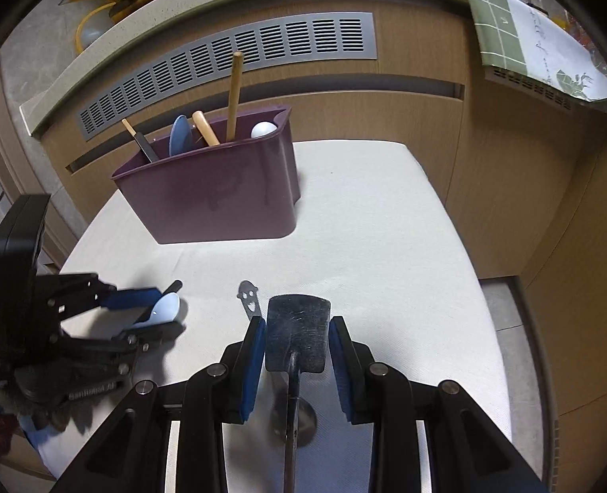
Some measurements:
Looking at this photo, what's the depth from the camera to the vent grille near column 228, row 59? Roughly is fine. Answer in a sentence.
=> The vent grille near column 228, row 59 sits about 32 centimeters away.
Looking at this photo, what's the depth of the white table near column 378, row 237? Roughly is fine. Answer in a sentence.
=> The white table near column 378, row 237 sits about 23 centimeters away.
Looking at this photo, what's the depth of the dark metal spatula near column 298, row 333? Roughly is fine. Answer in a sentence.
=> The dark metal spatula near column 298, row 333 sits about 11 centimeters away.
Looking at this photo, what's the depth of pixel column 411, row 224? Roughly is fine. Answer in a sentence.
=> Pixel column 411, row 224 sits about 24 centimeters away.
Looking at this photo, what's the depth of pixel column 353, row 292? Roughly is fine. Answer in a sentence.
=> Pixel column 353, row 292 sits about 20 centimeters away.
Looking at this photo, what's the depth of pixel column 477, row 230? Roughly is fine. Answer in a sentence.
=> Pixel column 477, row 230 sits about 57 centimeters away.
